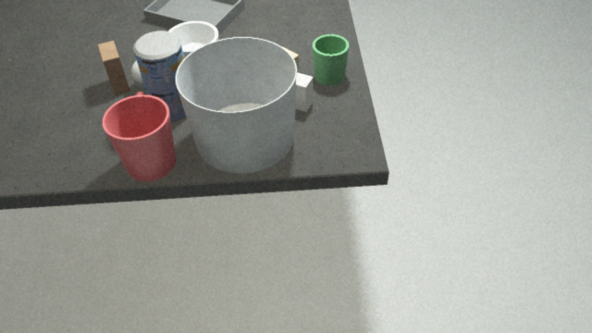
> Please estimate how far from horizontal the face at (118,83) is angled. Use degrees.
~90°.
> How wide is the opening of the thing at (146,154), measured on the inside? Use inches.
~3 inches.
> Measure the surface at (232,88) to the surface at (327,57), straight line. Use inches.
~6 inches.
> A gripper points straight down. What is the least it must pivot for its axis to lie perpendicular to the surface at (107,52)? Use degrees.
~0°.
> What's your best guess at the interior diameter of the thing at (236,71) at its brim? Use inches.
~6 inches.
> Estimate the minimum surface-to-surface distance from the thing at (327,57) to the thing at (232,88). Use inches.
~3 inches.
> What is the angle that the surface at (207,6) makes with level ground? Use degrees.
~0°.
